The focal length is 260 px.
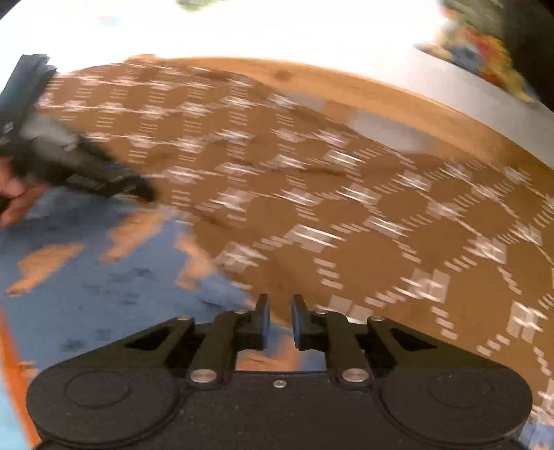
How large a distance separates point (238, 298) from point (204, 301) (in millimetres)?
25

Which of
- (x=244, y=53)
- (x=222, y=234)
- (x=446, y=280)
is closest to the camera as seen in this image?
(x=446, y=280)

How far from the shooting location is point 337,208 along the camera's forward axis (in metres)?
0.25

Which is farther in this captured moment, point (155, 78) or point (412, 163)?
point (155, 78)

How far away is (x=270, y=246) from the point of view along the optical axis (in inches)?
8.34

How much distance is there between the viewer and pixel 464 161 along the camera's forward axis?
287mm

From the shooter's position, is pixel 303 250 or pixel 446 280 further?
pixel 303 250

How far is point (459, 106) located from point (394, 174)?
213mm

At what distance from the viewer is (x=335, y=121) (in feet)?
1.21

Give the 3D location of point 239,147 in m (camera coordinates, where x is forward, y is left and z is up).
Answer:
(0.335, 0.056, 0.125)

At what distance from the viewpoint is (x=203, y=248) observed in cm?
22.8

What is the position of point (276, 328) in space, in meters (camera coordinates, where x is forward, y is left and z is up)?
(0.175, 0.003, -0.063)

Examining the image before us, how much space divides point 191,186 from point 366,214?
0.20m

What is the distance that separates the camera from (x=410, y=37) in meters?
0.29

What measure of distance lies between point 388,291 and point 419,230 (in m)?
0.08

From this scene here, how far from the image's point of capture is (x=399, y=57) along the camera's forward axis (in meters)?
0.32

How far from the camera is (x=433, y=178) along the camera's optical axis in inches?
10.84

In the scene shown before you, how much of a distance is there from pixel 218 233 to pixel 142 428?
0.21m

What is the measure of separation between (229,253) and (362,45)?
1.350 feet

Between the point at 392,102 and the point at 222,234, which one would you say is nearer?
the point at 222,234

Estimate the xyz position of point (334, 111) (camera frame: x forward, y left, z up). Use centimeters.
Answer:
(36.5, -8.5, 19.9)

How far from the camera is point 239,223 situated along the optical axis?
23.4cm

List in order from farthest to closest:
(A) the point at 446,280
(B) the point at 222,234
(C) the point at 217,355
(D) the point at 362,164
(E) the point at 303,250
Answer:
(D) the point at 362,164
(B) the point at 222,234
(E) the point at 303,250
(A) the point at 446,280
(C) the point at 217,355
